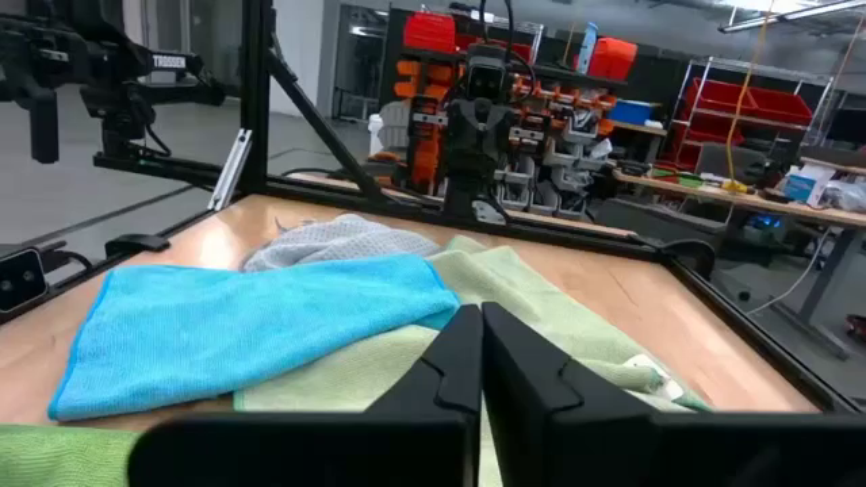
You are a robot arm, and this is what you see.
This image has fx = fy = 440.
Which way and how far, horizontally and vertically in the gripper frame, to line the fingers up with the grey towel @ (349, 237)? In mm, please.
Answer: 115 millimeters left, then 125 millimeters down
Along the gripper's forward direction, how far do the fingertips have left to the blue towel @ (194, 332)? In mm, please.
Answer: around 196 millimeters
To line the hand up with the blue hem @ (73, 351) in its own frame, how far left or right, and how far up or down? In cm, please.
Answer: 26.6 centimeters left, then 12.2 centimeters down
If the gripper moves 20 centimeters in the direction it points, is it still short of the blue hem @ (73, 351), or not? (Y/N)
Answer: N
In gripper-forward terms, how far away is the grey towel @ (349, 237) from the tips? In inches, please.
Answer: around 16.3 inches
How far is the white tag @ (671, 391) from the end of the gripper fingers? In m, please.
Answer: around 0.339 meters
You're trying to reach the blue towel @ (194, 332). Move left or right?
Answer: left
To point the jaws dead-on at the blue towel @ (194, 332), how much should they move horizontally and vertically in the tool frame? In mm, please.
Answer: 197 millimeters left, then 125 millimeters down
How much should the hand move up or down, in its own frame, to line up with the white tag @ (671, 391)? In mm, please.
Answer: 189 millimeters down
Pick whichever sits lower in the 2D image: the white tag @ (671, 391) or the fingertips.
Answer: the white tag @ (671, 391)
